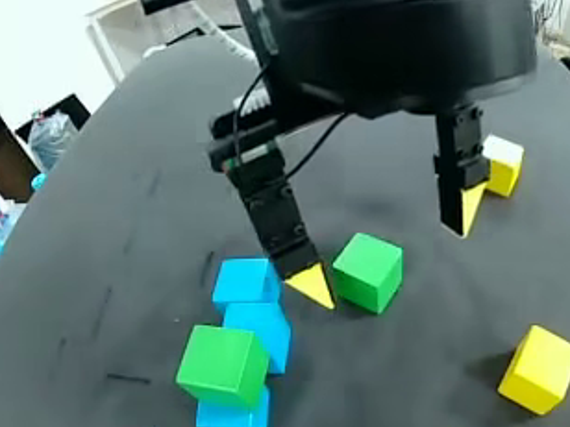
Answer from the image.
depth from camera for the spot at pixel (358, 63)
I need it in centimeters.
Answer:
around 8.8 centimeters
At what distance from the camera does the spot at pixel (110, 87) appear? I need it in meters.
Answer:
around 2.687 meters
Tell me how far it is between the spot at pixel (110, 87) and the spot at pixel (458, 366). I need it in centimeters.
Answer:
around 308.0 centimeters
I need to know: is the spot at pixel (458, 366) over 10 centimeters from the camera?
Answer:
yep
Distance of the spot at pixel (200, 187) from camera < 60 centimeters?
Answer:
yep
